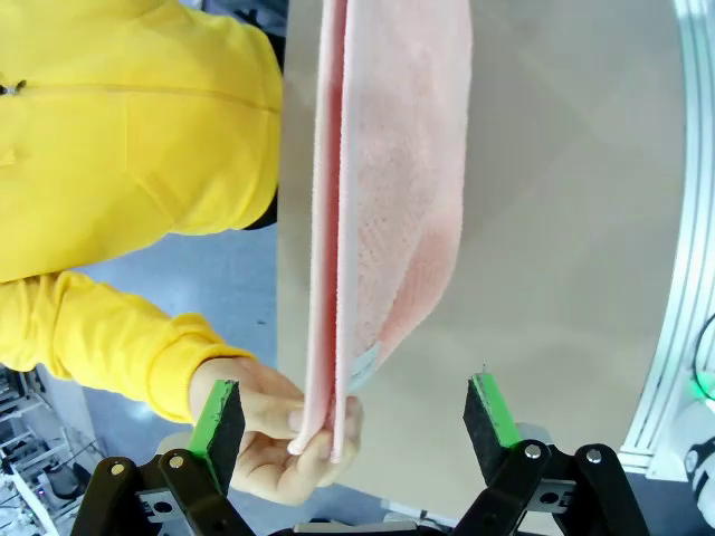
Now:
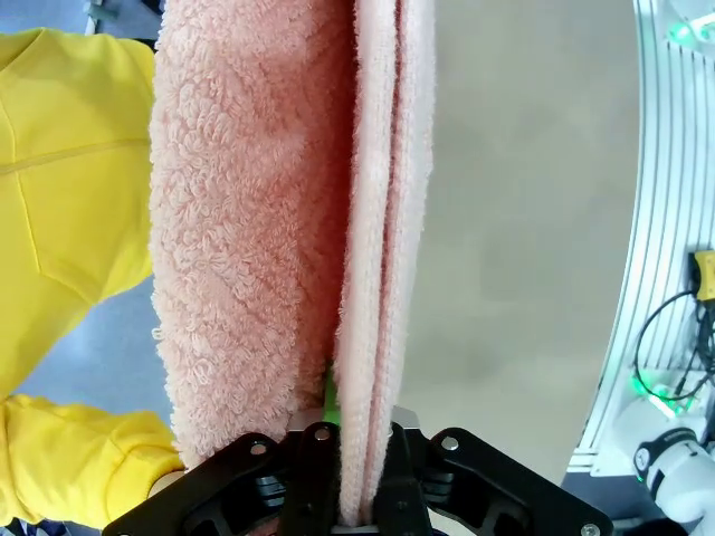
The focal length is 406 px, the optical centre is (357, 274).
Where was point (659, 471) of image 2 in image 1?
[705, 473]
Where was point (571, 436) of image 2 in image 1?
[620, 427]
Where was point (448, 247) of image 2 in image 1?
[507, 240]
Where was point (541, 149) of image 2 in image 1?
[589, 150]
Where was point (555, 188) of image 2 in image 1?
[604, 186]
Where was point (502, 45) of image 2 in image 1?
[551, 56]
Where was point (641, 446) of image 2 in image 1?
[692, 448]
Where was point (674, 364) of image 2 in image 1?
out of view
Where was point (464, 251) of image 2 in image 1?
[521, 244]
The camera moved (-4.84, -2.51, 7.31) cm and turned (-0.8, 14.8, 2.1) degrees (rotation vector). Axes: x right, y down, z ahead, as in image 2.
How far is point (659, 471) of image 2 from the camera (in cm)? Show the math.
Same point in image 1: (705, 473)
Lens distortion: too large to triangulate
Depth by eye ≈ 45.3 cm
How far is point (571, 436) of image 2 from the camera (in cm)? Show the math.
Same point in image 1: (620, 427)
Lens distortion: too large to triangulate
Depth by eye ≈ 50.1 cm
